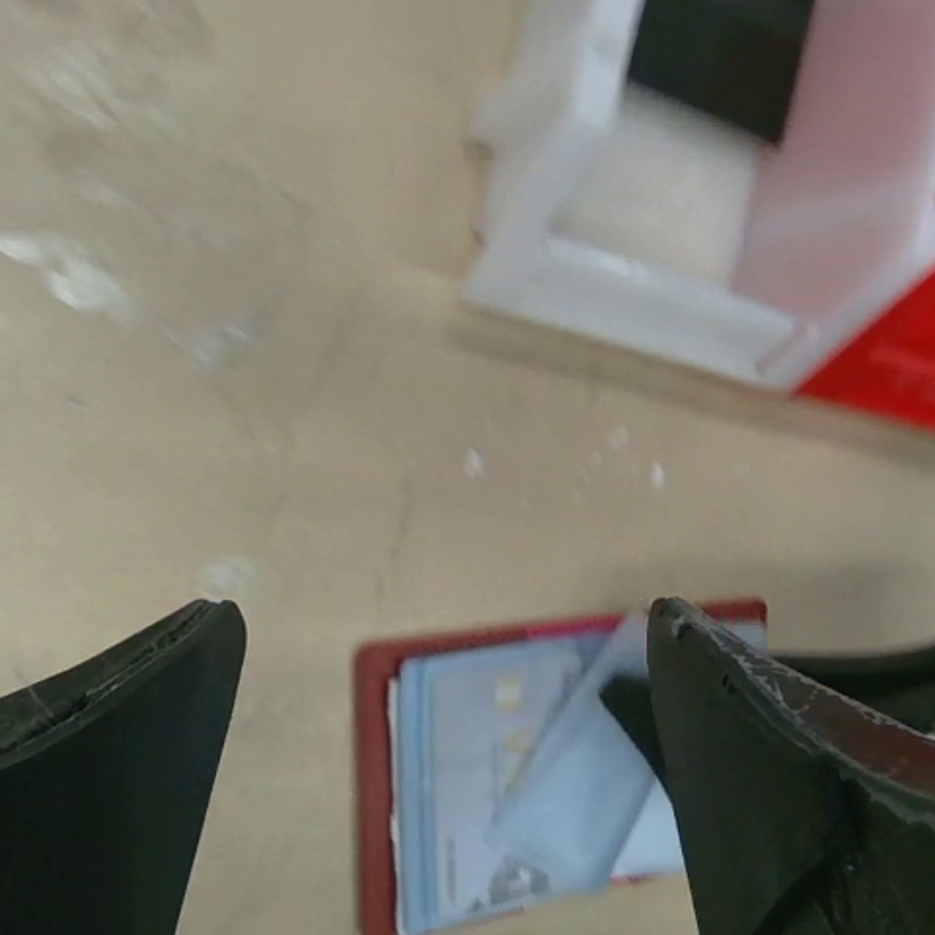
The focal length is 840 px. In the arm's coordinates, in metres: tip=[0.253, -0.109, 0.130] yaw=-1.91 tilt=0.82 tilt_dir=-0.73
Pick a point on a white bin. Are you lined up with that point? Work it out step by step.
White bin: pixel (692, 244)
Where the gripper would land, going straight down: (312, 527)
Error right in the picture: about 0.132 m
Error up in the picture: about 0.094 m
Picture right, in the arm's axes = (cos(yaw), sin(yaw)) = (cos(-1.91), sin(-1.91)) = (-0.333, -0.943)
Picture up, in the arm's axes = (-sin(yaw), cos(yaw)) = (0.943, -0.333)
Move = error right * picture right + error up * picture up = 0.132 * (-0.333, -0.943) + 0.094 * (0.943, -0.333) = (0.045, -0.156) m
Target = tip + move = (0.253, -0.109) + (0.045, -0.156) = (0.298, -0.265) m
Distance to move = sqrt(0.045^2 + (-0.156)^2) = 0.162 m
Lined up (within 0.02 m)? 0.162 >= 0.02, so no
